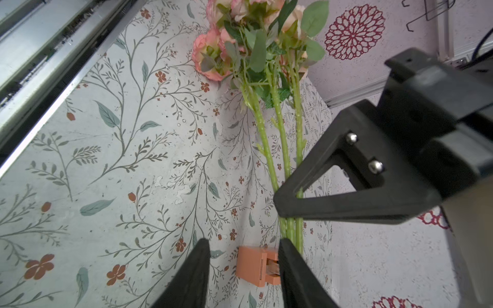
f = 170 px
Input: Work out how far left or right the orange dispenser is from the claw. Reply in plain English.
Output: Close to 0.014 m to the right.
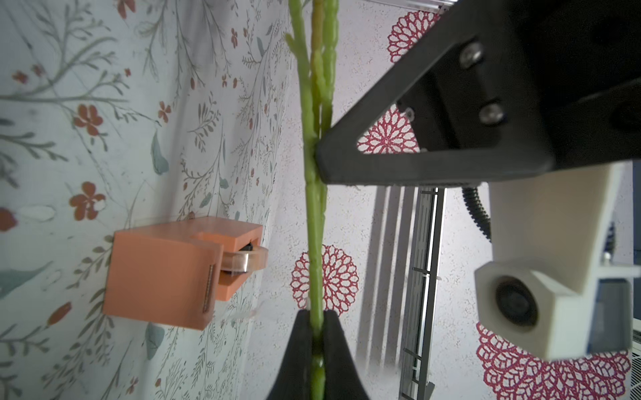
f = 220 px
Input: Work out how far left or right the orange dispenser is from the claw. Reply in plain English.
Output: Close to 0.084 m to the left.
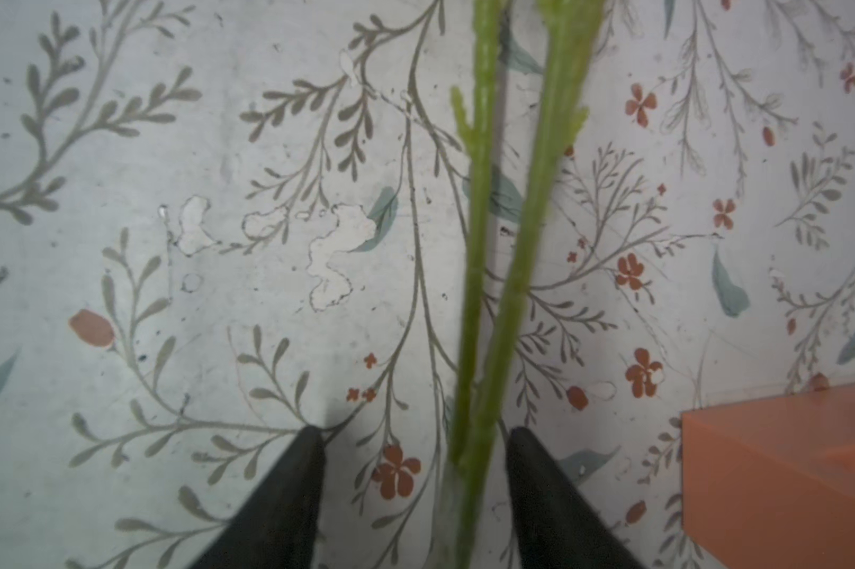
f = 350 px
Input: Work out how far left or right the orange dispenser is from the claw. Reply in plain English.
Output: Close to 0.112 m to the right.
